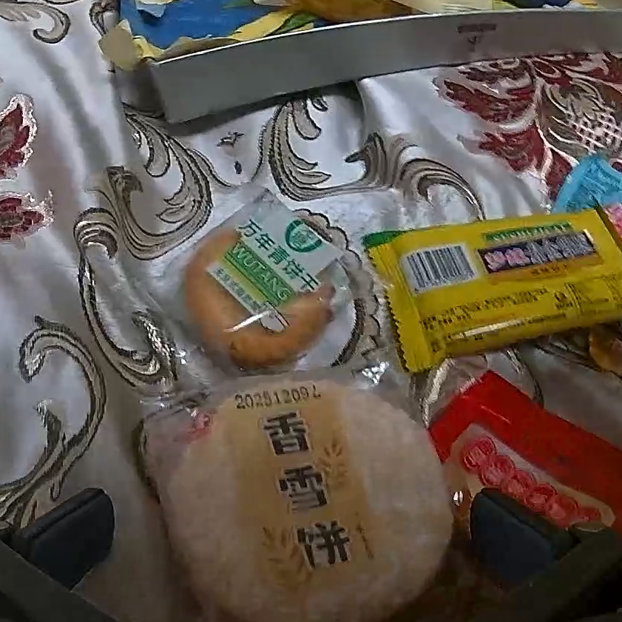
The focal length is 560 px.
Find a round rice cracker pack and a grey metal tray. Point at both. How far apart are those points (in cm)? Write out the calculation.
Round rice cracker pack: pixel (361, 572), depth ~ 12.0 cm
Grey metal tray: pixel (221, 78), depth ~ 22.9 cm
Gap in the image plane ~ 18.5 cm
Depth gap = 22.9 - 12.0 = 10.9 cm
Total distance = sqrt(gap in the image plane**2 + depth gap**2) = sqrt(18.5**2 + 10.9**2) = 21.5 cm
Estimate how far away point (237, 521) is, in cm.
12.3
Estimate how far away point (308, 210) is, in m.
0.216
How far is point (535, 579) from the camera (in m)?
0.081
